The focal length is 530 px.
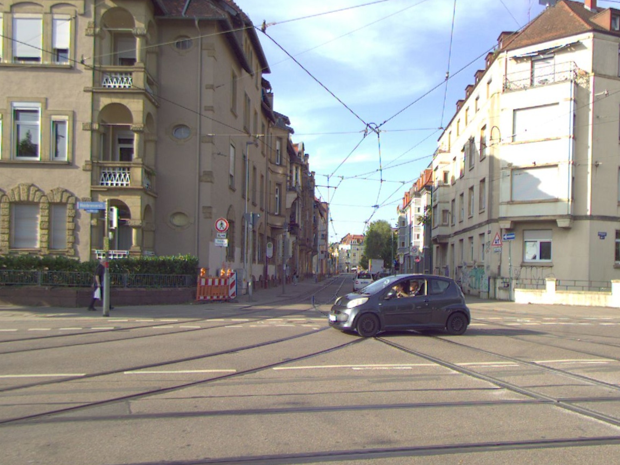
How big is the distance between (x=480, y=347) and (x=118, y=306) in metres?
11.6

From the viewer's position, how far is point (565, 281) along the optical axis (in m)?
29.4

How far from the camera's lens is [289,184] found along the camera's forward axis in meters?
52.0

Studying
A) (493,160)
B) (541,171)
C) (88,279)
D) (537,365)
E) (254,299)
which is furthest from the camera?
(493,160)

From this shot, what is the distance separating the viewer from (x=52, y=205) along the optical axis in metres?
23.0

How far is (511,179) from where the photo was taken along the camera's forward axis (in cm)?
3073

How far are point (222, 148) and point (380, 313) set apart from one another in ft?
57.3

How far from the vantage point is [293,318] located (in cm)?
1466

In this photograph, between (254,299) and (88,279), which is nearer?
(88,279)

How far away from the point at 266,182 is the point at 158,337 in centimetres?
3183

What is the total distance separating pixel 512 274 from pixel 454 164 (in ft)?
57.1

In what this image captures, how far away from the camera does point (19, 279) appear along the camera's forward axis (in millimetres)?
18601

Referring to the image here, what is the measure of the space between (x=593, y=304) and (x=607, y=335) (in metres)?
12.4

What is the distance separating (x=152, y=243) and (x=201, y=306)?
7.88 m

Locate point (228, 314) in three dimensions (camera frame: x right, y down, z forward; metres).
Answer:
(-2.35, 2.30, 15.33)

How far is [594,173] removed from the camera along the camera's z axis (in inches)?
1147

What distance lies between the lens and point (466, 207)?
38439mm

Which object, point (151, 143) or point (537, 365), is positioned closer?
point (537, 365)

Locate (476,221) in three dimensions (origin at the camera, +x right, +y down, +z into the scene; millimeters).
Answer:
(10919, -671, 34810)

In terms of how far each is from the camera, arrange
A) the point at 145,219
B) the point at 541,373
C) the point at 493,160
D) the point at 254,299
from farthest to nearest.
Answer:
the point at 493,160
the point at 145,219
the point at 254,299
the point at 541,373

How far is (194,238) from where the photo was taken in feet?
81.0

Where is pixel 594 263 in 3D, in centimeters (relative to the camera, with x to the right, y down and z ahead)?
(1569, 167, 2901)

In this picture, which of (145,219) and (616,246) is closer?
(145,219)
